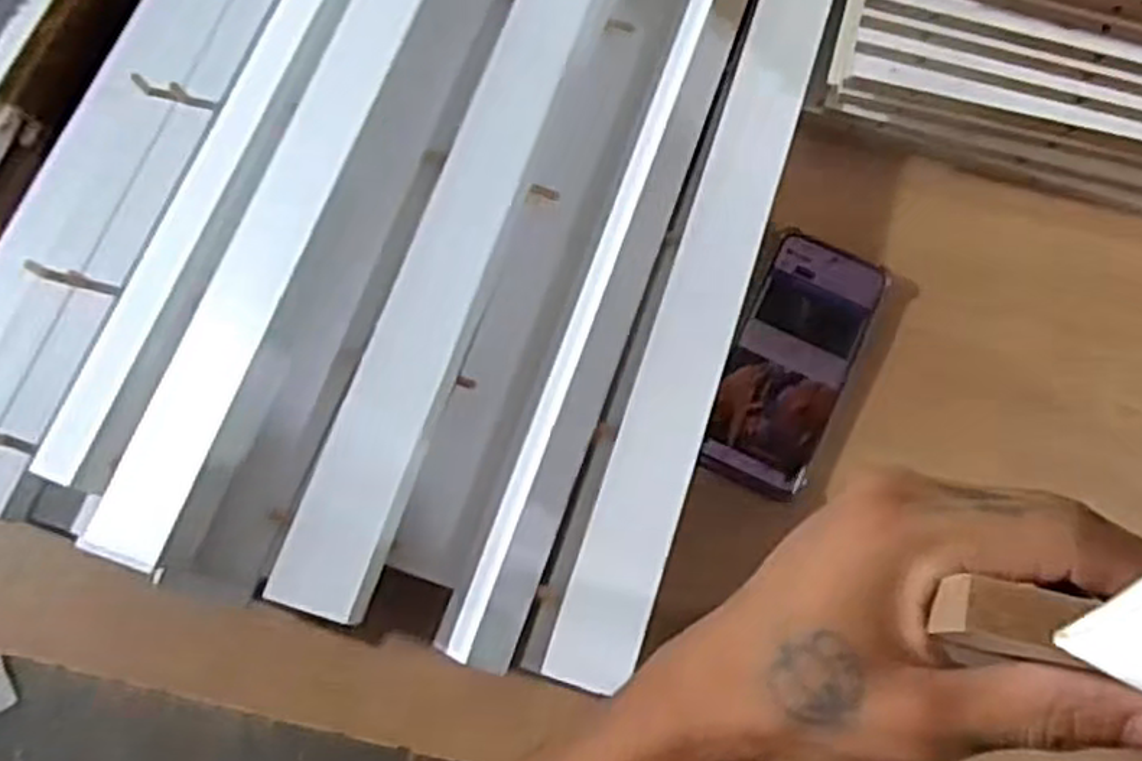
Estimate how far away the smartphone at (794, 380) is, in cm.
58.2
